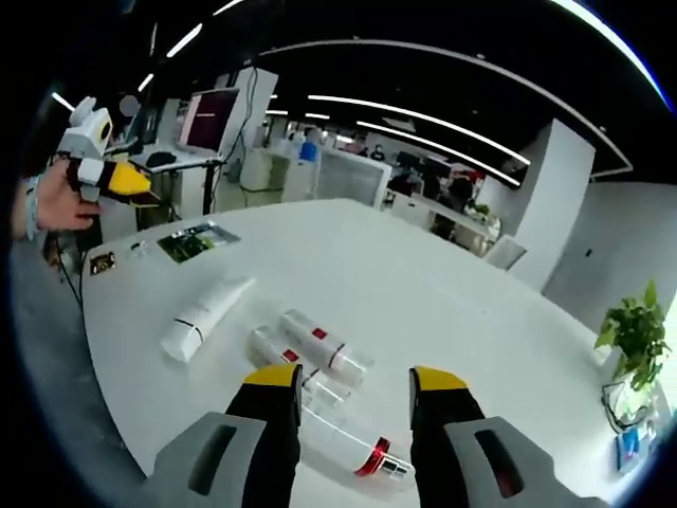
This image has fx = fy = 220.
Query: Can you tell how far the tube seen at (x=207, y=315) is from the camera? A rough figure will do.
Result: 8 inches
Query: Which of the two, the spot at (x=305, y=204) or the red label seen at (x=318, y=332), is further from the camera?
Result: the spot at (x=305, y=204)
Query: distance camera the spot at (x=256, y=142)
A rough figure will do.
Result: 130 inches
Query: The red label seen at (x=318, y=332) to the tube seen at (x=207, y=315), how far? A rough figure will do.
Result: 5 inches
Query: How much distance separates the camera from the spot at (x=293, y=169)? A rough figure will do.
Result: 110 inches
Query: Let me know the depth of the spot at (x=341, y=451). A rough figure will do.
Result: 6 inches
